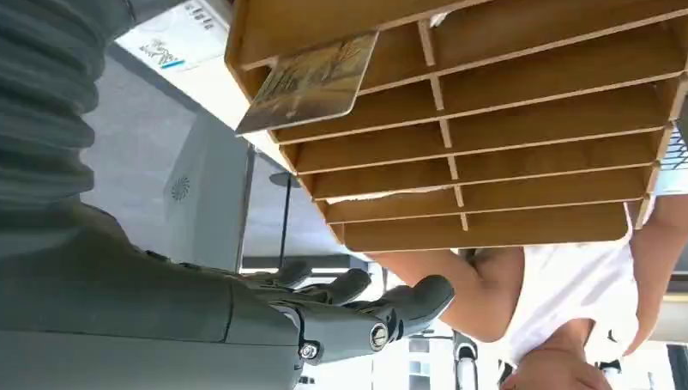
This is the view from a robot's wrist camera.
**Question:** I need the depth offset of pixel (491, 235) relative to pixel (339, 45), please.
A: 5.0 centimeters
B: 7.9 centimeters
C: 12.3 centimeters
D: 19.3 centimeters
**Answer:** B: 7.9 centimeters

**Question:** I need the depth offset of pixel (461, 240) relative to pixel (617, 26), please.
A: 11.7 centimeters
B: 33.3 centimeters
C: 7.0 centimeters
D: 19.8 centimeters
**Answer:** A: 11.7 centimeters

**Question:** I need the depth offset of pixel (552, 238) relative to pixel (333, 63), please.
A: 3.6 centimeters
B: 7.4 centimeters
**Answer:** B: 7.4 centimeters

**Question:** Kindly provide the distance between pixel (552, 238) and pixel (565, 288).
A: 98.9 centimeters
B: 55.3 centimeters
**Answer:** B: 55.3 centimeters

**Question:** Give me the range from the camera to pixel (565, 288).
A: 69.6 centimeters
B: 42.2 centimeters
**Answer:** A: 69.6 centimeters

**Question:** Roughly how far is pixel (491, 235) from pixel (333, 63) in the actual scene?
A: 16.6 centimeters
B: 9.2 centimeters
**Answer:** A: 16.6 centimeters

